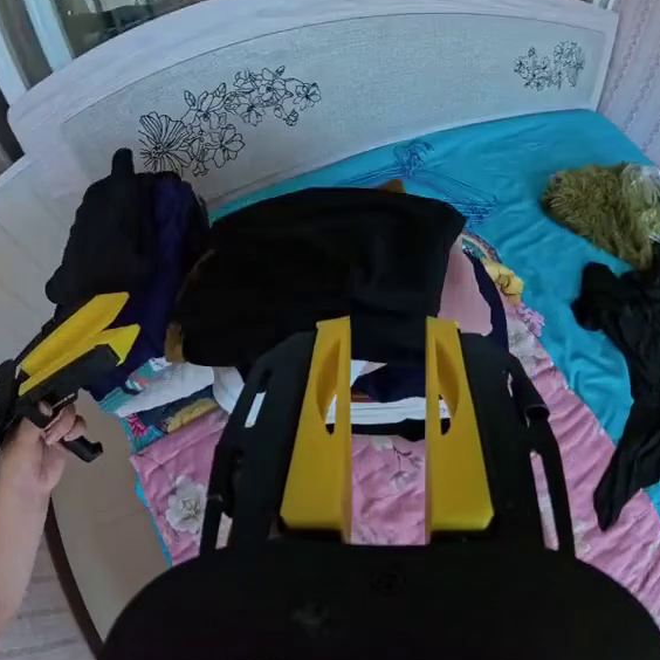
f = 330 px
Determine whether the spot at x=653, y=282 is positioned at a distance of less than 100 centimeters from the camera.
yes
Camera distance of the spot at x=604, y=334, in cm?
About 53.9 centimeters from the camera.
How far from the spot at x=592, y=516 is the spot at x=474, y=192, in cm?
approx 78.4 centimeters
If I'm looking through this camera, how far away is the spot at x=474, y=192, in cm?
Looks like 73.8 centimeters.
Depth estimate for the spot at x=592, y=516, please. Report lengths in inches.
It's roughly 15.8 inches from the lens.
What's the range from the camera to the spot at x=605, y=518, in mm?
About 389 millimeters.
